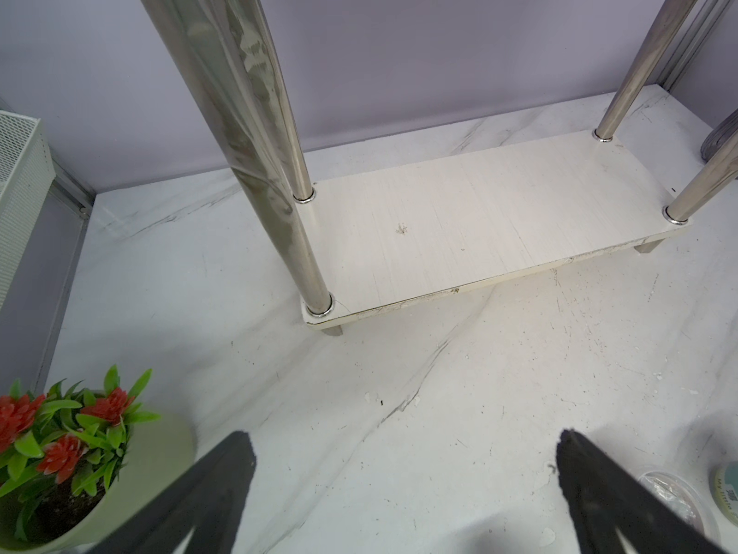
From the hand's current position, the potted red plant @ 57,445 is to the left.
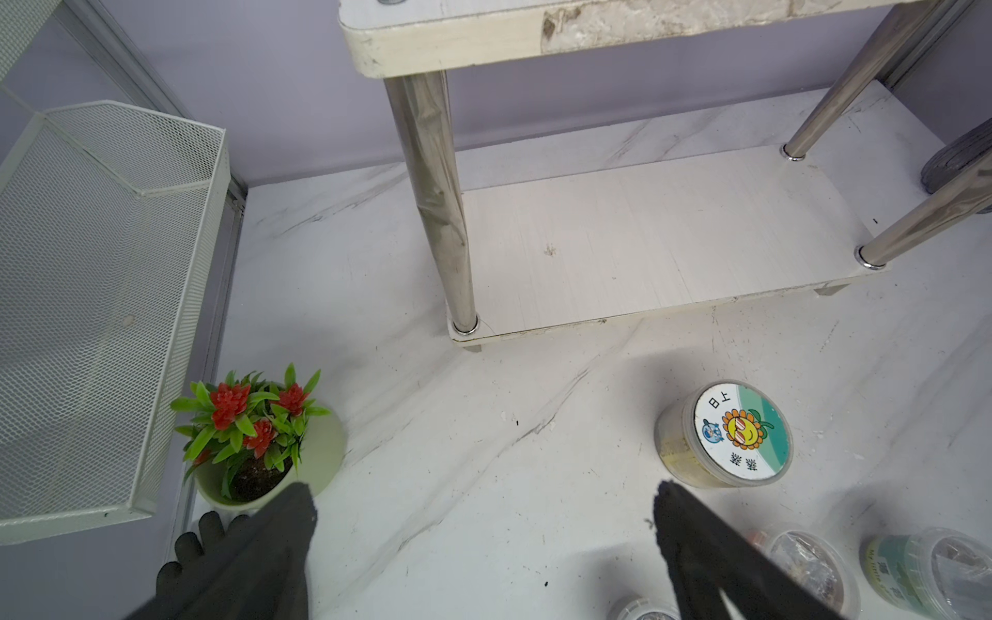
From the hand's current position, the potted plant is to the left.
